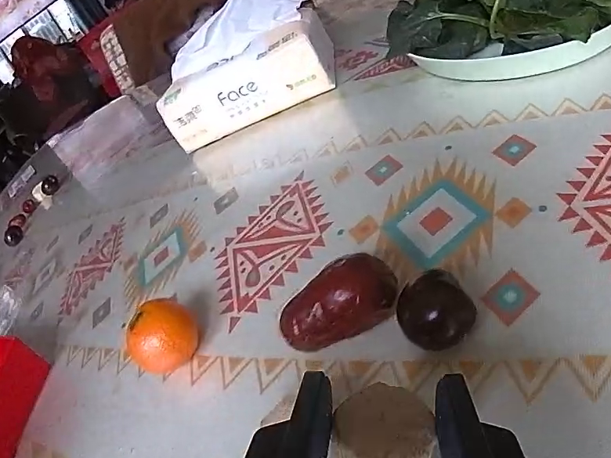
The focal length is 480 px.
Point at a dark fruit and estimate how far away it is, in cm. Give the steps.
Location: (435, 313)
Opposite edges: (409, 282), (459, 342)
Apparent size = √((459 − 409)² + (342 − 282)²) = 78 px
Physical size ≈ 2.7 cm
Distance from the camera = focal length × physical size / apparent size = 480 × 2.7 / 78 = 16.6 cm
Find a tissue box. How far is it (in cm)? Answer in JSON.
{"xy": [287, 66], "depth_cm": 33.4}
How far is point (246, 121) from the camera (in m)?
0.364
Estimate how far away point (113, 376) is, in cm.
23.4
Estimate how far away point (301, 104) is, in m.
0.364
